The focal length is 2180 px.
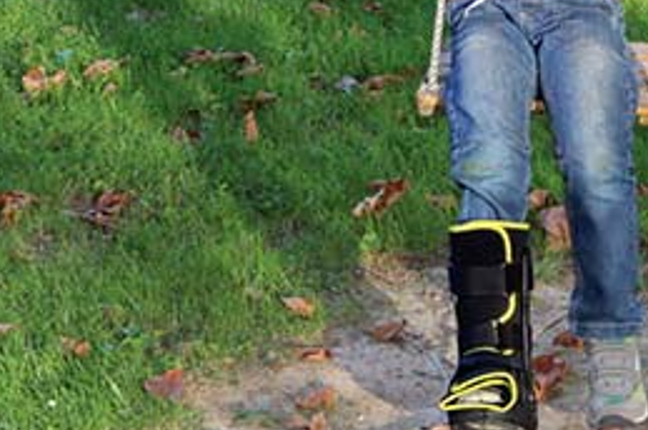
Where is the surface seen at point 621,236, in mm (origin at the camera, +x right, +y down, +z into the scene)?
(630, 46, 4599)

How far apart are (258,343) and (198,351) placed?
0.16 m

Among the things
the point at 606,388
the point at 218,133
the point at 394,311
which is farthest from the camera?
the point at 218,133

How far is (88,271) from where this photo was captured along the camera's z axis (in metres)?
5.53

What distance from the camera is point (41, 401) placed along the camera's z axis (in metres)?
4.86

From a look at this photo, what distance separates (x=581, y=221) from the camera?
15.1 feet

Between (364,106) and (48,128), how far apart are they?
0.97 m

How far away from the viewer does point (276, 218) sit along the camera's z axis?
5.99 metres

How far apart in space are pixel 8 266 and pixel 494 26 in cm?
160

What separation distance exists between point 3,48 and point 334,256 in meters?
2.15

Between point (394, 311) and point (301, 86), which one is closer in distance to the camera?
point (394, 311)

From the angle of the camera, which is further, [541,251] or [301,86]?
[301,86]

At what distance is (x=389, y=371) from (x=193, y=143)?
161 cm

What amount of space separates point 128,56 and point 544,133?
1.53 metres

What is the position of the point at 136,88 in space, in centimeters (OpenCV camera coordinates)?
(-60, -40, 701)

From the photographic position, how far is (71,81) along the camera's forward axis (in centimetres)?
708

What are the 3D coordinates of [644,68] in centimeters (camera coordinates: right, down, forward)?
(75, -34, 509)

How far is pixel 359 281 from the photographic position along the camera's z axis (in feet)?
18.4

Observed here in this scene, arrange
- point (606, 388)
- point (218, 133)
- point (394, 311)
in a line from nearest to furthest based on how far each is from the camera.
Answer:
1. point (606, 388)
2. point (394, 311)
3. point (218, 133)

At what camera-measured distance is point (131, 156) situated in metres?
6.38

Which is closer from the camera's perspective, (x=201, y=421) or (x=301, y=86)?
(x=201, y=421)

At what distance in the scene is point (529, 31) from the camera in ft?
15.2

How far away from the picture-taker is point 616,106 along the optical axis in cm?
458
